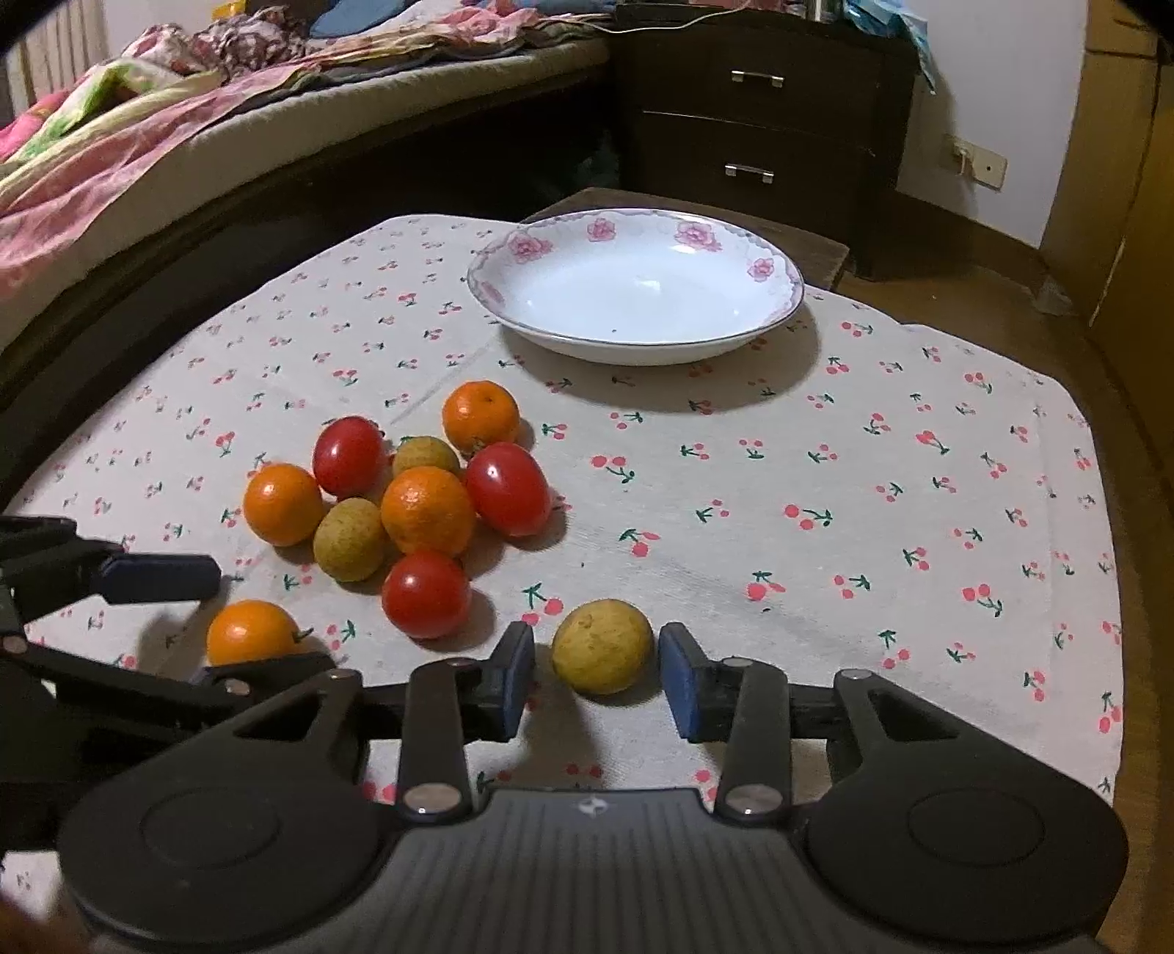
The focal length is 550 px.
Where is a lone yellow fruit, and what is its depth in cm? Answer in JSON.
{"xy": [602, 646], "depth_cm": 14.9}
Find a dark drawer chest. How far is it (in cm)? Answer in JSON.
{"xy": [764, 111], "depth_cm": 76.1}
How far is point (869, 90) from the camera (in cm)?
64.3
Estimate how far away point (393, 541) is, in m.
0.183
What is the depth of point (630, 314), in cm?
29.3
